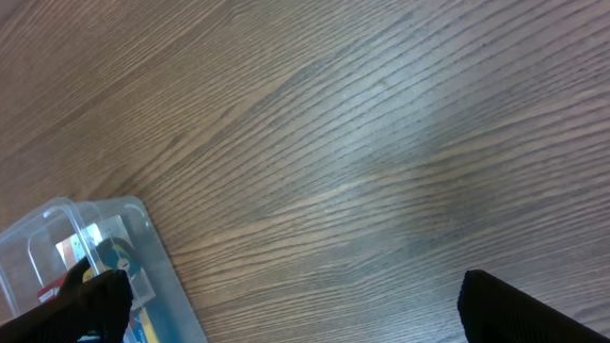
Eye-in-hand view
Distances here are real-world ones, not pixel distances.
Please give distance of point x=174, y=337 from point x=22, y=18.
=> 45.5 centimeters
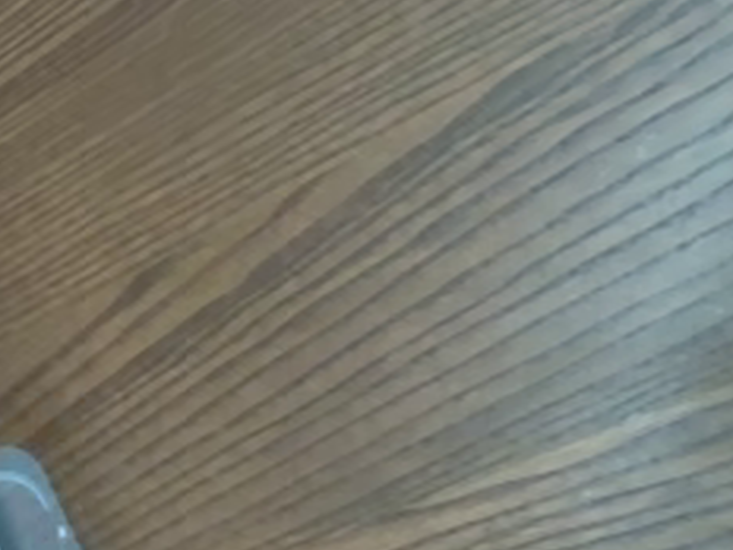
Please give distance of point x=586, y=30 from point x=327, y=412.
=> 16.0 centimeters
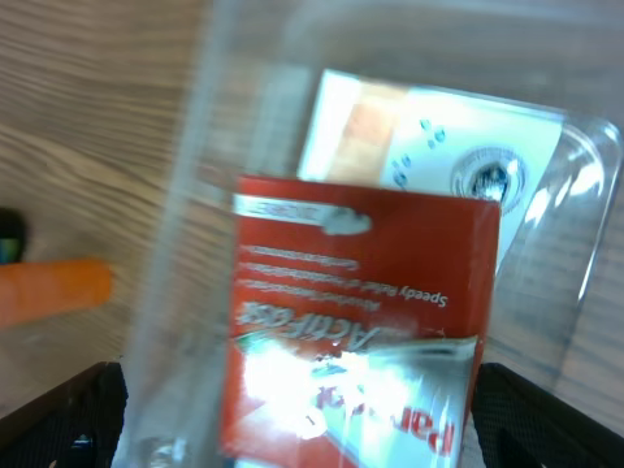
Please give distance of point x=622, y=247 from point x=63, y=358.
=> 28.2 centimeters
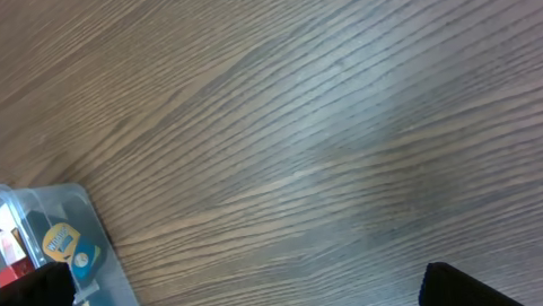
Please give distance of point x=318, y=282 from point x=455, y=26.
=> 24.6 centimeters
